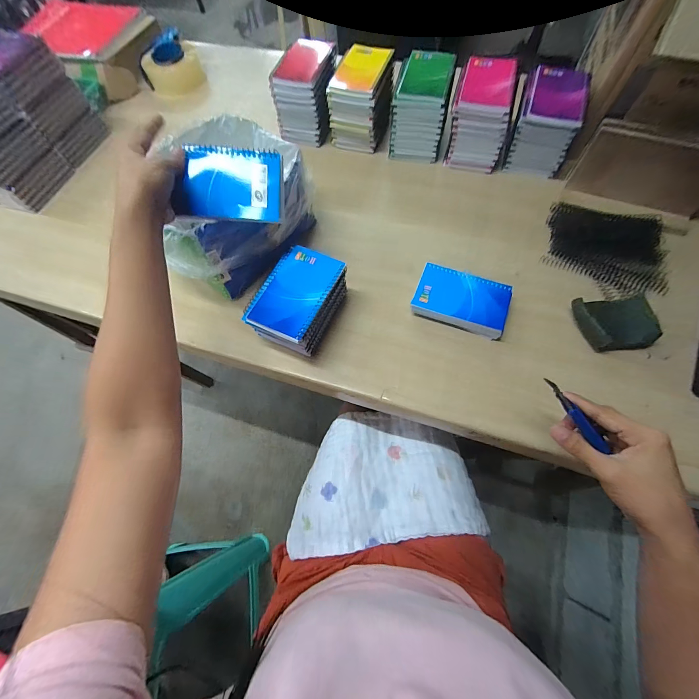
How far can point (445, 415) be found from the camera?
424mm

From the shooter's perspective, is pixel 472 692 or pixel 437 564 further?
pixel 437 564

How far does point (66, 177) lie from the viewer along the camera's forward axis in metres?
0.699

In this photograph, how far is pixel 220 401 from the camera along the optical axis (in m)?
1.431

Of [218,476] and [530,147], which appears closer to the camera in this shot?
[530,147]

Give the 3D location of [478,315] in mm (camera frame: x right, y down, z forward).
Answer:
(184, -48, 443)

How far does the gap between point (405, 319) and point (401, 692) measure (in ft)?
1.258

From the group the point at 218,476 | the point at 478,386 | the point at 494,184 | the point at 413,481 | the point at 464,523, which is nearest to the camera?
the point at 478,386

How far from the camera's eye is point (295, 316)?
40.5 cm

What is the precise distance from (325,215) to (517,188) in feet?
1.191

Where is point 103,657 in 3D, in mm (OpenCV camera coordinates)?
(-123, 155, 157)

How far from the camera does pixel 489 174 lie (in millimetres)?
606

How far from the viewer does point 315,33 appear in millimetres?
1958

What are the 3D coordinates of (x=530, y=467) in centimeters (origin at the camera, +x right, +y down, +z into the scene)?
(68.5, 44.5, 118.0)

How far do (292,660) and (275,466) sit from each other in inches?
46.19

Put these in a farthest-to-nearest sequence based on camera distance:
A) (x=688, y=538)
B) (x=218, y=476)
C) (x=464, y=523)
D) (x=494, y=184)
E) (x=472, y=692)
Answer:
(x=218, y=476) > (x=494, y=184) > (x=464, y=523) > (x=688, y=538) > (x=472, y=692)

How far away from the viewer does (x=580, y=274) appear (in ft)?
1.627

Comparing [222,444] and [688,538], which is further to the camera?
[222,444]

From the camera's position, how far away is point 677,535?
0.817ft

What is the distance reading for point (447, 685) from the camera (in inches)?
7.45

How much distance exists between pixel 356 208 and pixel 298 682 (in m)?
0.644

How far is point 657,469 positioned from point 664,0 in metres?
0.586

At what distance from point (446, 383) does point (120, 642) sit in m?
0.387
